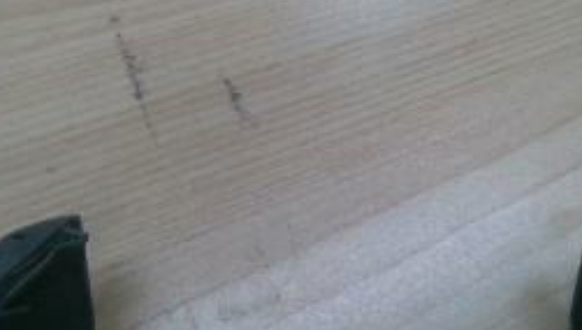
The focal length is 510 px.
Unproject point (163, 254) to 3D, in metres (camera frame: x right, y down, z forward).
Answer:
(-0.026, 0.018, 0.102)

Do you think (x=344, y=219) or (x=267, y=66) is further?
(x=267, y=66)

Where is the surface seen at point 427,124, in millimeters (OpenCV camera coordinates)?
(32, -9, 120)

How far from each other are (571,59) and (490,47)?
20mm

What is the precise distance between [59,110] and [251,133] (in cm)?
4.7

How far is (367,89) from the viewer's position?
4.91 inches

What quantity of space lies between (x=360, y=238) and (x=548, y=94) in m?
0.061

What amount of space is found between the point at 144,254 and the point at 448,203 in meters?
0.065

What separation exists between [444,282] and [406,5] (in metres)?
0.077

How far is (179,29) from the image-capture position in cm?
13.4

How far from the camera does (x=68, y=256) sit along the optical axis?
0.076m

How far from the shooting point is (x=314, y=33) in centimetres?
13.4

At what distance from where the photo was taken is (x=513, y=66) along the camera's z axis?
0.129 metres

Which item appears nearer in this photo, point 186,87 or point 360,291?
point 360,291

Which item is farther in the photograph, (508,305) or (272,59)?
(272,59)

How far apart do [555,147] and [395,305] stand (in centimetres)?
5.5

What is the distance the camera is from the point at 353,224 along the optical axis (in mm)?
106

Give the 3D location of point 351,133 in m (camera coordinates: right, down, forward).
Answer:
(0.014, -0.007, 0.118)

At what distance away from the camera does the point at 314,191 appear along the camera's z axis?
11.0 cm

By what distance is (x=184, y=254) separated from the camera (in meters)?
0.102

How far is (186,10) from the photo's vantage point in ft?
0.453
